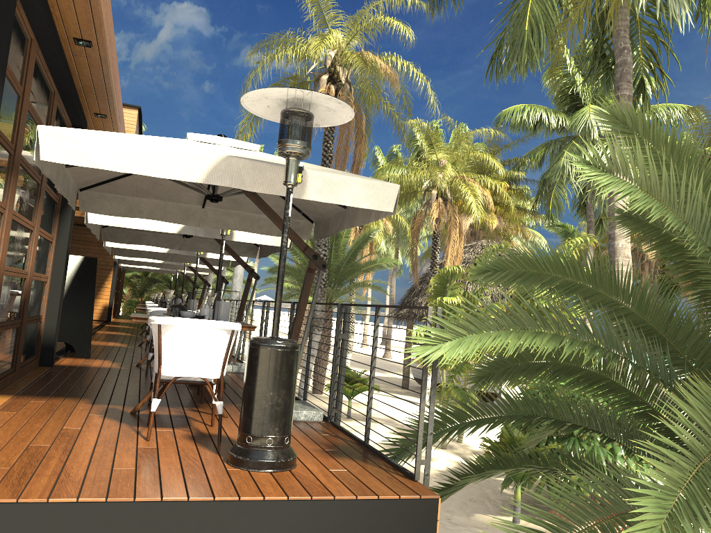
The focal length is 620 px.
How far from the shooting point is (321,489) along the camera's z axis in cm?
316

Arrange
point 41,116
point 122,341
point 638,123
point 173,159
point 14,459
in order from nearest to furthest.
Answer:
point 14,459 < point 173,159 < point 638,123 < point 41,116 < point 122,341

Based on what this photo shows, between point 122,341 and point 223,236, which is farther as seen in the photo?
point 122,341

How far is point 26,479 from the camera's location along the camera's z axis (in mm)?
2890

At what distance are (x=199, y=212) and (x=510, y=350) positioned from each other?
395 centimetres

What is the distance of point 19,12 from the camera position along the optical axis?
4.32 metres

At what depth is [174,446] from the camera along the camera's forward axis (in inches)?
149

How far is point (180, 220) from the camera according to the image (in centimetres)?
627

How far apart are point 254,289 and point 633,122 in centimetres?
567

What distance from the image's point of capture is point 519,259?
480 cm

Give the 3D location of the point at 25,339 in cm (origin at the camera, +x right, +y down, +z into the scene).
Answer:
(-329, 84, 613)

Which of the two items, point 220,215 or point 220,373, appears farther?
point 220,215

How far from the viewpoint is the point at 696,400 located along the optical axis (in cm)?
247

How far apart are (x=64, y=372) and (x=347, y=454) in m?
4.15

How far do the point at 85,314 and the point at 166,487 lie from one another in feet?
20.7

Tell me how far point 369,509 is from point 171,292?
2.79m

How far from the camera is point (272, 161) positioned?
4.38m

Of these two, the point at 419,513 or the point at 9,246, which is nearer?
the point at 419,513

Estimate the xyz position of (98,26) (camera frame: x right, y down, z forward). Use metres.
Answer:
(-2.02, -1.80, 4.85)

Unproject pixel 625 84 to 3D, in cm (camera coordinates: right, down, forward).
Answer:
(493, -311, 1124)

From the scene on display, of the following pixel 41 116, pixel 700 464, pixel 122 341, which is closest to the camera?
pixel 700 464

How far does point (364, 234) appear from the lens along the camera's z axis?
1985cm

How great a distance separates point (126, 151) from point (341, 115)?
54.1 inches
